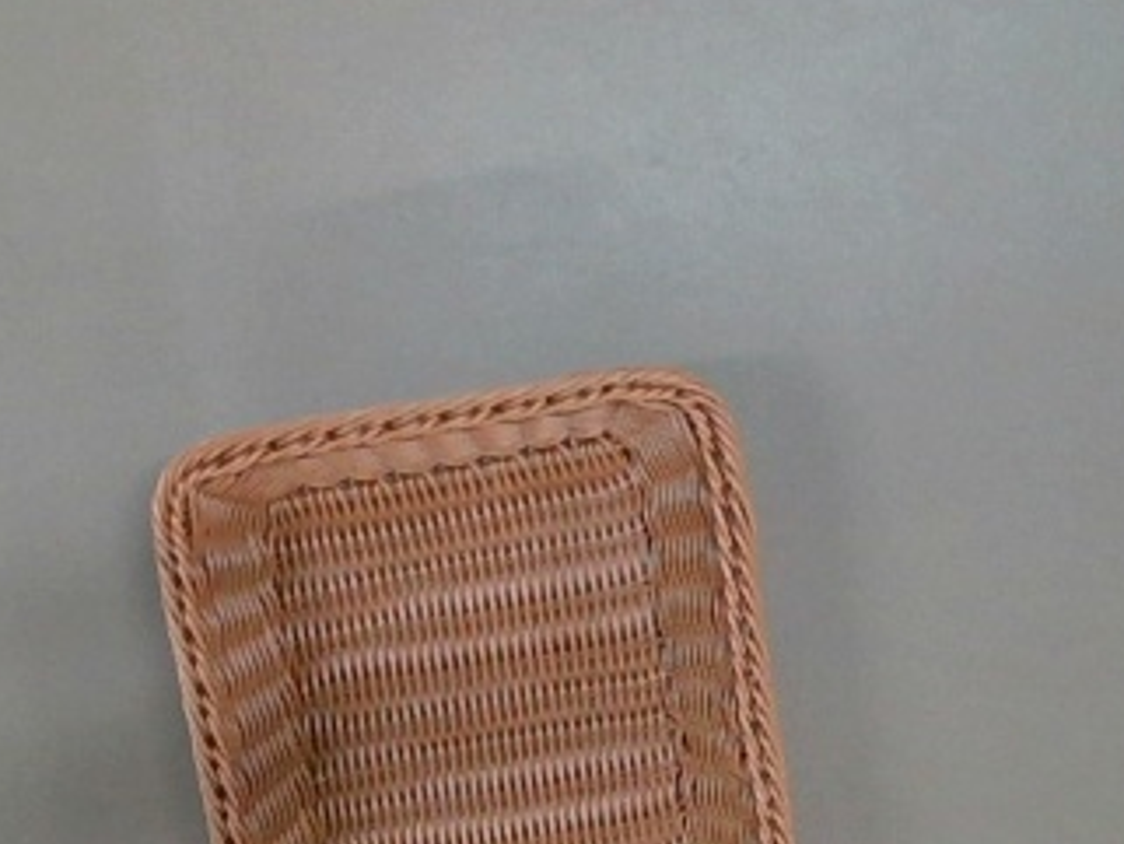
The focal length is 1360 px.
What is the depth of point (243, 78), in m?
0.598
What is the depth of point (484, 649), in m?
0.621
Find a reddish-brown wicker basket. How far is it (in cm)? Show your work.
Pixel: (484, 779)
Opposite edges: (213, 829), (776, 739)
Size in the image = √((776 - 213)² + (829 - 739)²) = 570 px
Real size ≈ 24.1 cm
Depth = focal length × real size / size in the image = 1360 × 24.1 / 570 = 57.5 cm
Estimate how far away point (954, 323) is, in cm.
60.9
